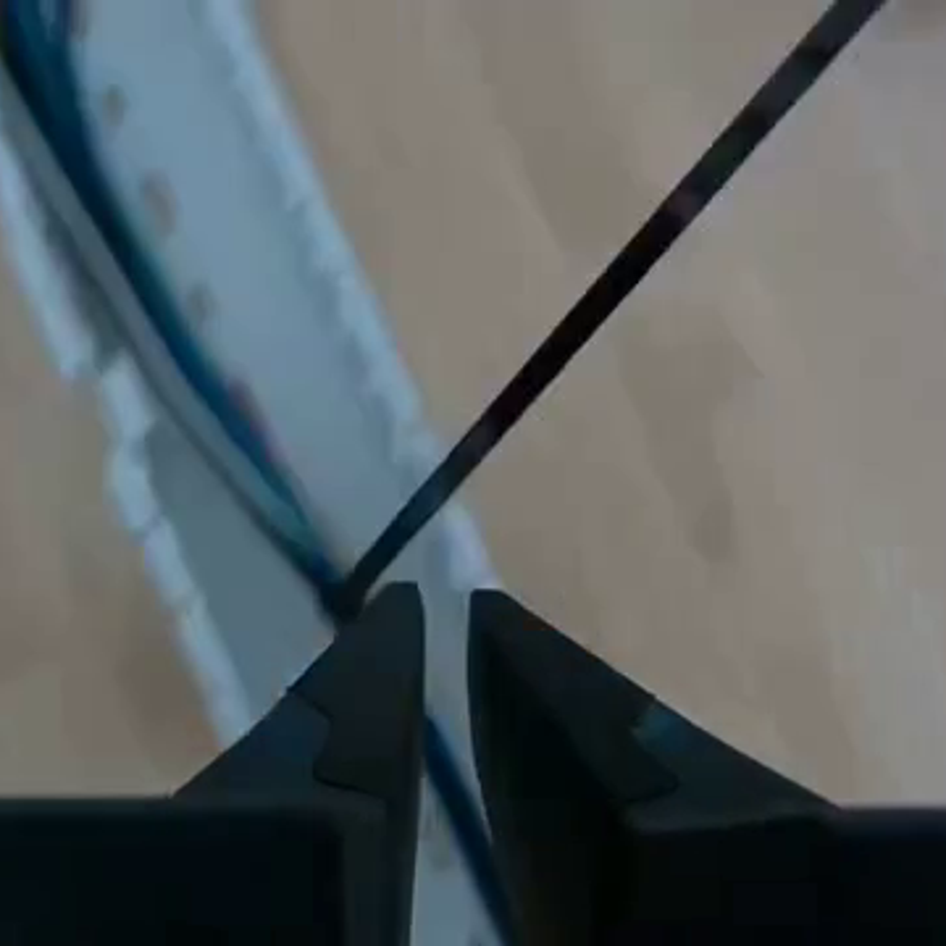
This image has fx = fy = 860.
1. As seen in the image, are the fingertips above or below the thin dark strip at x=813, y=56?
below
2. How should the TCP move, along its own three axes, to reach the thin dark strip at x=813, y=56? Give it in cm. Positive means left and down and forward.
(-9.9, -8.0, 13.6)
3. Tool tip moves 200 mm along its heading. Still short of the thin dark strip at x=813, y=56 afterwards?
no
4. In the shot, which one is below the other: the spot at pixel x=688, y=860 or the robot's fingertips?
the spot at pixel x=688, y=860
